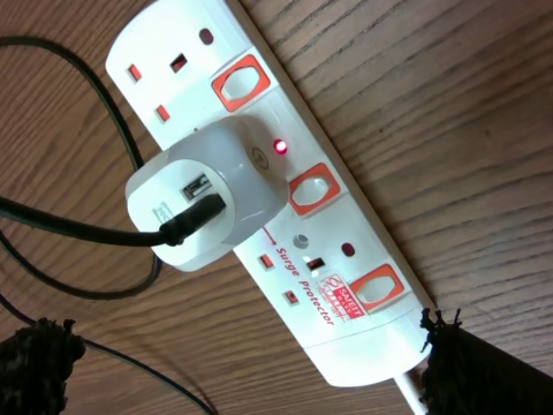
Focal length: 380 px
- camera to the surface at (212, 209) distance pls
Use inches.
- ~5.2 in
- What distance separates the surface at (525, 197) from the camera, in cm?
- ~16.1 cm
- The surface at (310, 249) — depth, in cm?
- ~17.3 cm
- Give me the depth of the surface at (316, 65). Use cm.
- ~16.6 cm
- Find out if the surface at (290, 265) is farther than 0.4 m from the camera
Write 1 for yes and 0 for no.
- 0
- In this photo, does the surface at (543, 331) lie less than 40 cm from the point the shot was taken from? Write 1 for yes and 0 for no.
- 1
